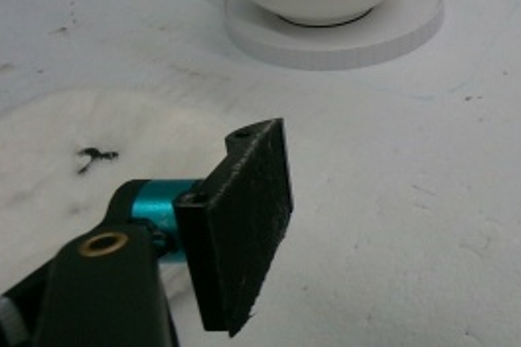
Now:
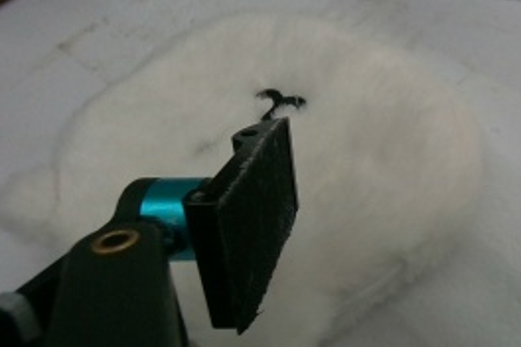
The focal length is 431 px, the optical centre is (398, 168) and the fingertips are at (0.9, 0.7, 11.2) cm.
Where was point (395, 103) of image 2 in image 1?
[189, 149]
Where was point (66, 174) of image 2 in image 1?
out of view
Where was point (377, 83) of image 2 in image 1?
[178, 136]
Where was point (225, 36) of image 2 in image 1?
[50, 108]
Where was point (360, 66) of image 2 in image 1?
[164, 124]
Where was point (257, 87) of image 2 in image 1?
[76, 147]
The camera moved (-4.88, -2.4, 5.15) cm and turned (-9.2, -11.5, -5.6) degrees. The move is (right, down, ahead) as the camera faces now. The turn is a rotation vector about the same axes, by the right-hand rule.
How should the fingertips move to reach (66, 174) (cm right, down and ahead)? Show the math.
Same point in image 1: out of view, so can't triangulate
Depth by eye ≈ 17.4 cm
Right of the camera ≈ -13.6 cm
Down from the camera ≈ 0.2 cm
From the fingertips = (right, down, depth) - fingertips = (-13.6, 0.2, 17.4) - (0.9, 0.7, 11.2) = (-14.5, -0.5, 6.2) cm
Would closing now pinch that exact spot? no
